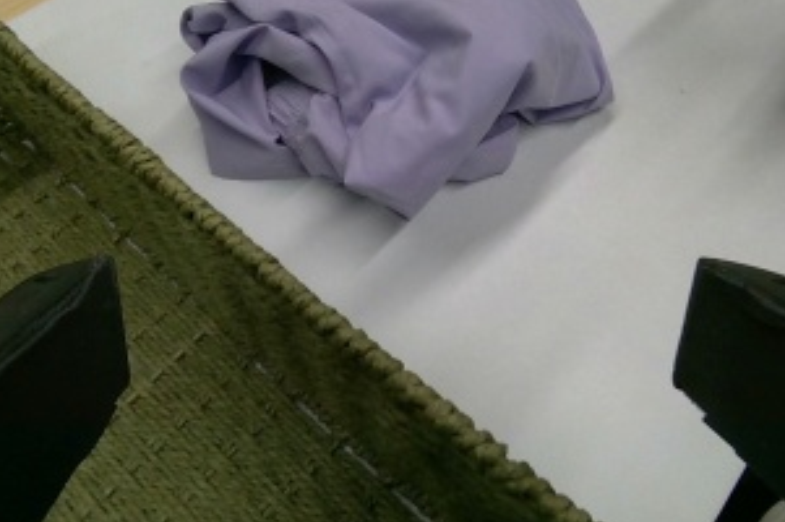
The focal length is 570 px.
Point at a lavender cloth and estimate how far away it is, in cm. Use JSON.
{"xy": [374, 63], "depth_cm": 26.8}
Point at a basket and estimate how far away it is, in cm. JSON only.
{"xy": [282, 465], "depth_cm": 23.0}
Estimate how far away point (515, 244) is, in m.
0.286
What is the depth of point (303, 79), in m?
0.277
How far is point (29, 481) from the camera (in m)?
0.068
